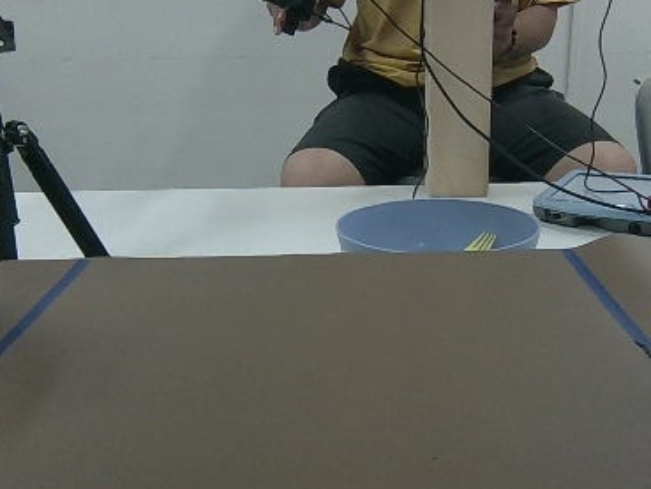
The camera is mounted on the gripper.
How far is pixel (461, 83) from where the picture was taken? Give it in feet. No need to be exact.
4ft.
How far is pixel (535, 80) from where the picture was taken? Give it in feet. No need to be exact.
5ft.
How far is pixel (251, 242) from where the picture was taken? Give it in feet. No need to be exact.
4ft.
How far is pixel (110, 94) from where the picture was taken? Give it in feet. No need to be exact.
8ft.
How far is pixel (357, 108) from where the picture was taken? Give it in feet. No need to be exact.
5ft.
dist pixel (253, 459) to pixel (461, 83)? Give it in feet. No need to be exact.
3ft.
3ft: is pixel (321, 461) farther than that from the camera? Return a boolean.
False
